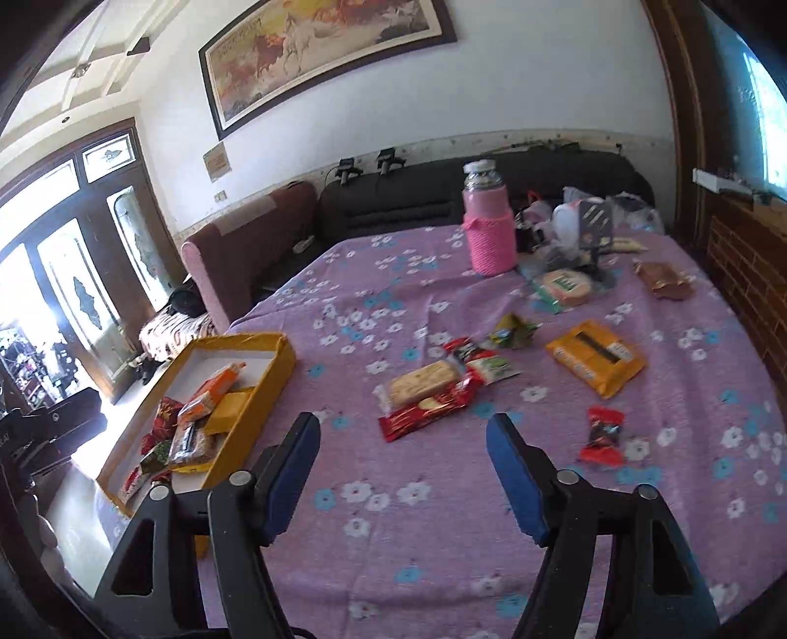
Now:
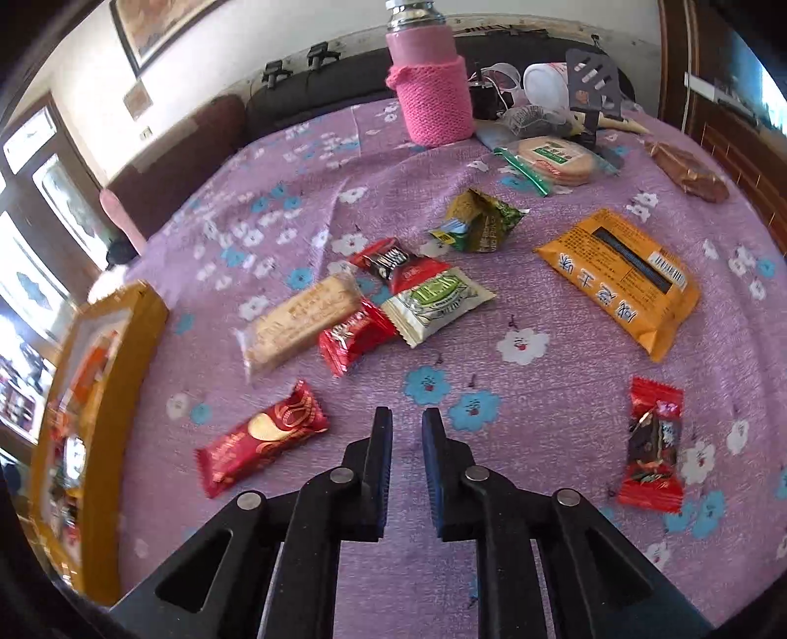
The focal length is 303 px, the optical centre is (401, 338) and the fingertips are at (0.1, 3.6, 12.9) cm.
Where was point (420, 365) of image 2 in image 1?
[482, 401]
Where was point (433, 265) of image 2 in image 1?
[489, 353]
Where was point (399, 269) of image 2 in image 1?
[471, 354]
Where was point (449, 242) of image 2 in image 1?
[498, 341]
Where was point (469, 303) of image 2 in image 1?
[508, 373]
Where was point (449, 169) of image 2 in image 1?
[499, 295]
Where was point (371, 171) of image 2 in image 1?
[449, 291]
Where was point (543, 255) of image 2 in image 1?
[547, 349]
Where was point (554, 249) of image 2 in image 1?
[553, 345]
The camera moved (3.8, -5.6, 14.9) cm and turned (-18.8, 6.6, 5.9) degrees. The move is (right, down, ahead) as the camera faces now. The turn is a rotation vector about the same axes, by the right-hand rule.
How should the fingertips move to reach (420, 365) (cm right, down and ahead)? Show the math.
Match in image 1: (482, 401)
Lens distortion: small
Corrected for the turn = (482, 401) rotated by (18.8, -6.6, -5.9) degrees = (446, 294)
Parallax in y = 294 - 365 = -71 px
Pixels from centre = 294 - 338 = -44 px
Depth = (focal length * move down - pixels from centre * move ahead) / parallax = (303 * (-5.6) - (-44) * 14.9) / (-71) = (-1696.8 - (-655.6)) / (-71) = -1041.2 / (-71) = 14.7 cm
Right of the camera = (x - centre x) * depth / focal length = (420 - 401) * 14.7 / 303 = 0.9 cm
Down from the camera = (y - centre y) * depth / focal length = (365 - 338) * 14.7 / 303 = 1.3 cm
From the fingertips = (right, down, depth) - fingertips = (0.9, 1.3, 14.7) - (0.1, 3.6, 12.9) = (0.8, -2.3, 1.8) cm
If I closed now, would that point be between the fingertips? no
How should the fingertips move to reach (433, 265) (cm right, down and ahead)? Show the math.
Match in image 1: (489, 353)
Lens distortion: too large to triangulate
Depth ≈ 17.8 cm
Right of the camera = (x - centre x) * depth / focal length = (433 - 401) * 17.8 / 303 = 1.9 cm
Down from the camera = (y - centre y) * depth / focal length = (265 - 338) * 17.8 / 303 = -4.3 cm
From the fingertips = (right, down, depth) - fingertips = (1.9, -4.3, 17.8) - (0.1, 3.6, 12.9) = (1.8, -7.9, 4.9) cm
If I closed now, would that point be between the fingertips? no
